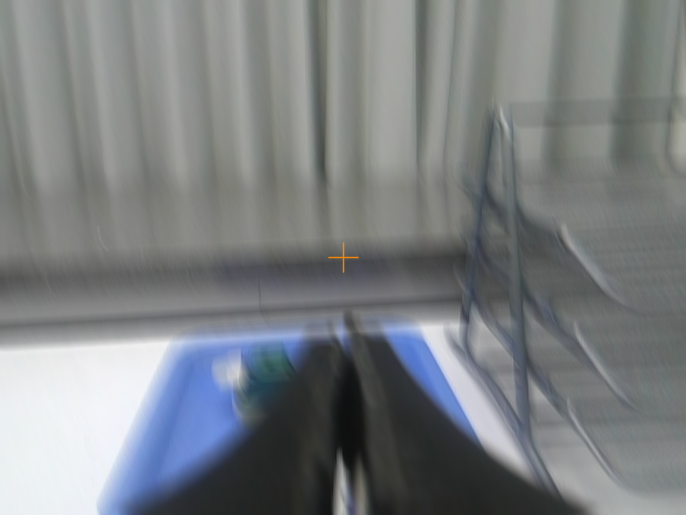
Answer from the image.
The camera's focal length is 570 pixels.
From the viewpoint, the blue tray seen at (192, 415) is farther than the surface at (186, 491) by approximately 46.2 cm.
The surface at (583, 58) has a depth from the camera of 125.4 cm.
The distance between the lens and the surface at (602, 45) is 123.9 cm.
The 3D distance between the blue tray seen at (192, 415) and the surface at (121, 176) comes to 85.5 cm.
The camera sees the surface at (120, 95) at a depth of 120.1 cm.
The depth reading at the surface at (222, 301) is 72.8 cm.
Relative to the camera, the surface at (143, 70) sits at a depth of 119.3 cm.
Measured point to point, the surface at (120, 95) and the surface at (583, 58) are 100.6 cm apart.
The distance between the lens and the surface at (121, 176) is 124.3 cm.
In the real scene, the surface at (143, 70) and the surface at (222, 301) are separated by 69.9 cm, point to point.
